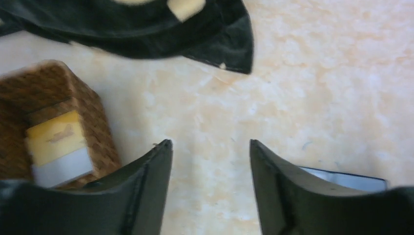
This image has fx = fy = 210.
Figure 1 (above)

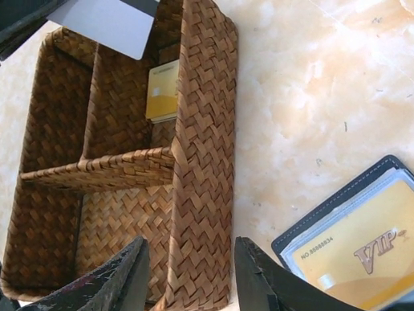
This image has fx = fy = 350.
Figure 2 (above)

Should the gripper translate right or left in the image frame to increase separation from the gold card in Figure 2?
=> left
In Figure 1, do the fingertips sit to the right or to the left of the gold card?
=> right
